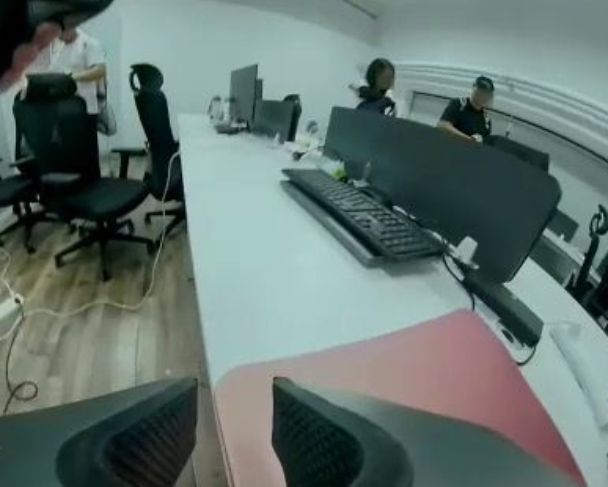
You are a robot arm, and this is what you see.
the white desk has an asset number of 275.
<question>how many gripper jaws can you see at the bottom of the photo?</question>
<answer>two</answer>
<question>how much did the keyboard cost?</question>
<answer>can't tell from the photo</answer>
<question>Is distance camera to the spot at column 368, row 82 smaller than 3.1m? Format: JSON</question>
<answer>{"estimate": true}</answer>
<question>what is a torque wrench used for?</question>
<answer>it's used to tighten a bolt or nut to a specific torque.</answer>
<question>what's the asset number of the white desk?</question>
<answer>275</answer>
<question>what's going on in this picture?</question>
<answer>it's an office with a long white desk holding a keyboard, monitors and a pinkish-red mat, with black chairs to the left and a few people in the background.</answer>
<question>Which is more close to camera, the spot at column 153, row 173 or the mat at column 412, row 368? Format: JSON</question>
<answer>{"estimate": "mat at column 412, row 368"}</answer>
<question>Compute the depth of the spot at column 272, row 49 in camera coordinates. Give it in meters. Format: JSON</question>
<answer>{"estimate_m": 3.123}</answer>
